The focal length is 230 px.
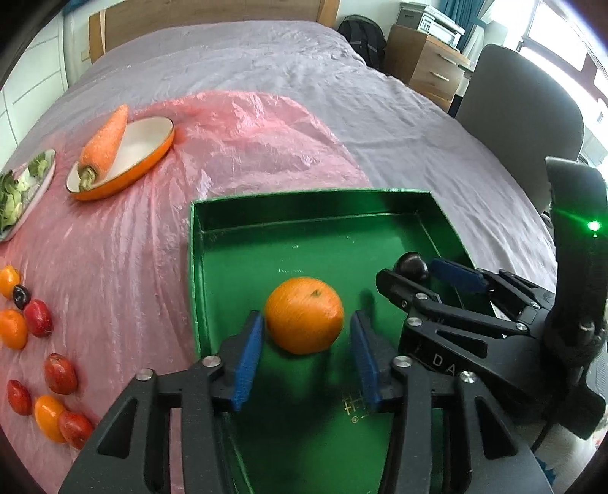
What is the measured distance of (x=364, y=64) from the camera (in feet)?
2.617

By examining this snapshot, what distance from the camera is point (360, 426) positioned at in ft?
0.393

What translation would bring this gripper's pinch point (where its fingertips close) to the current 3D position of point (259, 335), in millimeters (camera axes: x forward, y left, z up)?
(-23, 22, -4)

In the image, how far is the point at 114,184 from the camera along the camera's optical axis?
177 millimetres

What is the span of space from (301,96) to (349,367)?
1.411ft

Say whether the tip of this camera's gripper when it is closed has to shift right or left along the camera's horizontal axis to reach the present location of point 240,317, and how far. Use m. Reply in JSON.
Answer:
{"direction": "left", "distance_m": 0.042}

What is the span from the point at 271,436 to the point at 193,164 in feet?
0.750

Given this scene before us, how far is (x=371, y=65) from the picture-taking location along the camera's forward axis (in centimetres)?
104.1

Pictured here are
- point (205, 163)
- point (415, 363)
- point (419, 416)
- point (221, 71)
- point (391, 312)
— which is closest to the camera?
point (419, 416)

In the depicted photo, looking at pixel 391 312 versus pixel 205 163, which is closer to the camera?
pixel 391 312

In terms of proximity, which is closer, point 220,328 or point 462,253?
point 220,328

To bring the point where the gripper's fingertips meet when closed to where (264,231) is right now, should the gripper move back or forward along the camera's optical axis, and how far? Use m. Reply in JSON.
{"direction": "forward", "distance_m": 0.052}

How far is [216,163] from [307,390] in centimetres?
20.0

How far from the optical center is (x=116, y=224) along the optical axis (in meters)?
0.158

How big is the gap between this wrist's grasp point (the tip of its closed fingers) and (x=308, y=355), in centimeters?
3.1

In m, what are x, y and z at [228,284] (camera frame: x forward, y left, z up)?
(0.155, 0.053, -0.019)

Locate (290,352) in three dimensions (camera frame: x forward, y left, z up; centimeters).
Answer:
(13.2, 0.9, -5.7)

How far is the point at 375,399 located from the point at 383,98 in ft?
1.953

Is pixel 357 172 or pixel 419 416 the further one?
pixel 357 172

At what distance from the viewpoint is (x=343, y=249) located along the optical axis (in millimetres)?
188

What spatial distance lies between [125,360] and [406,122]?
53.2 cm

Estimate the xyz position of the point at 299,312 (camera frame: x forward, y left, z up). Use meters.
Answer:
(0.120, 0.003, -0.030)

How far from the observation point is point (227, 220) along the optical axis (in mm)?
171

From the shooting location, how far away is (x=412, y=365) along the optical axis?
0.229ft

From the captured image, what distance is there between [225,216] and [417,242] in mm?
174

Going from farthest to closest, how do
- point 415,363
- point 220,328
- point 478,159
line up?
point 478,159
point 220,328
point 415,363

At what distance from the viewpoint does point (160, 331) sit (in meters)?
0.124
